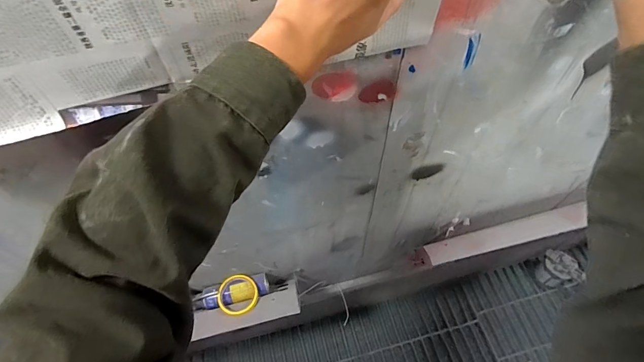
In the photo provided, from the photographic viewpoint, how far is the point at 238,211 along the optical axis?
0.596 metres

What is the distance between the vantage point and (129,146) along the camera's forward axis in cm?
22.0

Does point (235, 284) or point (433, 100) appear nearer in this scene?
point (433, 100)

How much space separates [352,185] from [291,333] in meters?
1.064

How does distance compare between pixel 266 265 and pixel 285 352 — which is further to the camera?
pixel 285 352

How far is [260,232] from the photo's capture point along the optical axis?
2.278 feet

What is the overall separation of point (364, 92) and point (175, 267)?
0.307m

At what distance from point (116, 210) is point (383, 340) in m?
1.445

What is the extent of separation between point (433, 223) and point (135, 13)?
791mm

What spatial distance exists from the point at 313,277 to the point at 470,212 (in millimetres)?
450

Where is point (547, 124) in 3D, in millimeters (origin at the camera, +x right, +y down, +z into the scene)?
(391, -97, 621)

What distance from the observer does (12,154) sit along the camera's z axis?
38.4 cm

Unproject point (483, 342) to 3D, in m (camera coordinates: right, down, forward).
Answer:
(0.647, 0.649, 1.436)

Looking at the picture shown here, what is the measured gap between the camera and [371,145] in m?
0.544

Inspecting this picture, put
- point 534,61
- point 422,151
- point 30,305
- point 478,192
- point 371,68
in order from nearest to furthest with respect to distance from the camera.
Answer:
point 30,305, point 371,68, point 534,61, point 422,151, point 478,192

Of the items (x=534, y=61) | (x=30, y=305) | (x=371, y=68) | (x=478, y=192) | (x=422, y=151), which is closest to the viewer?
(x=30, y=305)

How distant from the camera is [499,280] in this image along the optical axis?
1553 millimetres

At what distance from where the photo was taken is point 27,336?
0.206 meters

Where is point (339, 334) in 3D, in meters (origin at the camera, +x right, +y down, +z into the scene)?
(0.072, 0.637, 1.484)

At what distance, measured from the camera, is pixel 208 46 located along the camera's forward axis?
33.7 cm

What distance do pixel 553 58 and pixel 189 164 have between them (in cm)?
49.0

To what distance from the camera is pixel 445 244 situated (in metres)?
0.891

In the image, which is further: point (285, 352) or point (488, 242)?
point (285, 352)
